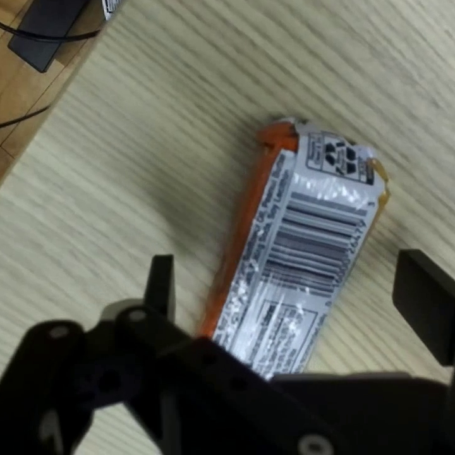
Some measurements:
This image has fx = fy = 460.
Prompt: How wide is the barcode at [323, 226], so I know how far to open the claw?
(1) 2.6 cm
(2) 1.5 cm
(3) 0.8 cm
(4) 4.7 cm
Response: 1

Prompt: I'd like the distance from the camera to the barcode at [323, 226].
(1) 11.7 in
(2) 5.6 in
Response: 2

